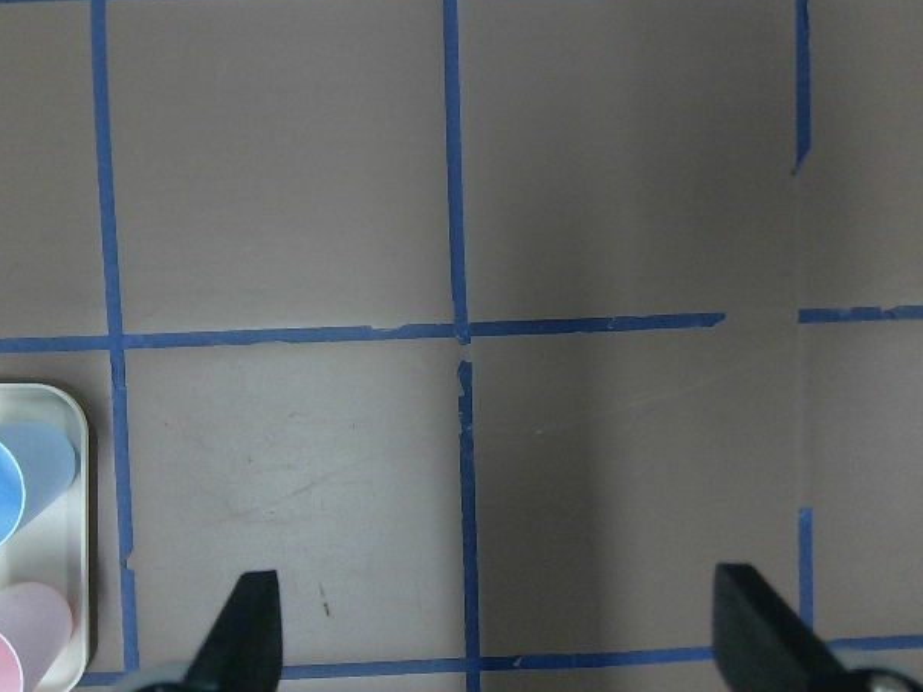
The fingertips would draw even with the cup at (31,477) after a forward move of 27cm.
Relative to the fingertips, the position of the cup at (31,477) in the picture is higher.
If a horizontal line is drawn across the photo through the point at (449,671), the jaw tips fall above it.
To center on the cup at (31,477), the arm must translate left.
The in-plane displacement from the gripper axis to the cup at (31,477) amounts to 26cm to the left and 6cm down.
